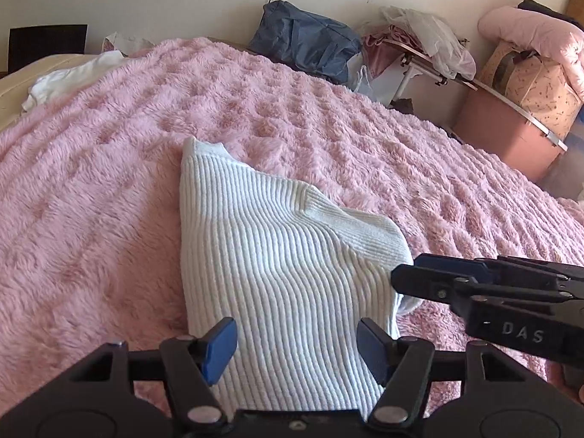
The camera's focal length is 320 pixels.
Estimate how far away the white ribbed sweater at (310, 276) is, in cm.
26.1
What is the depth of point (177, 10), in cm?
128.2
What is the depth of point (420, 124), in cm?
97.0
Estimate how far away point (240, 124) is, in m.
0.47
